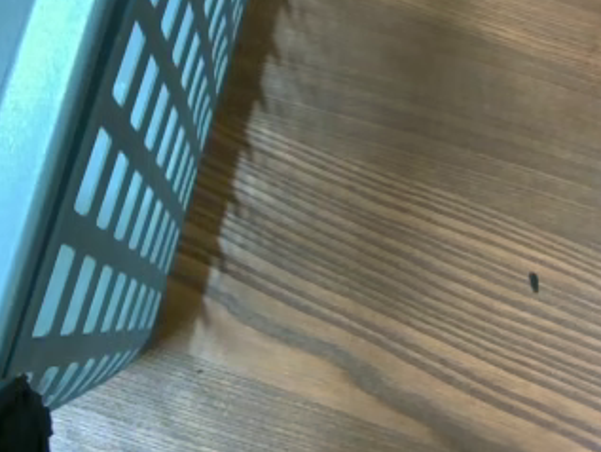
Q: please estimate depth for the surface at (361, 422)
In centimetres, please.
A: The camera is 37.6 centimetres from the surface at (361, 422).
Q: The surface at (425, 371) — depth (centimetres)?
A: It's roughly 38.0 centimetres from the lens.
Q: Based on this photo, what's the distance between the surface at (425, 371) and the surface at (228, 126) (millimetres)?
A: That's roughly 205 millimetres.
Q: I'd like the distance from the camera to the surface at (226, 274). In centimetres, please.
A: It's 39.8 centimetres away.
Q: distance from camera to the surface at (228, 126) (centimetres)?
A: I'd say 41.9 centimetres.
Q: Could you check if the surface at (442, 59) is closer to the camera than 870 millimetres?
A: Yes.
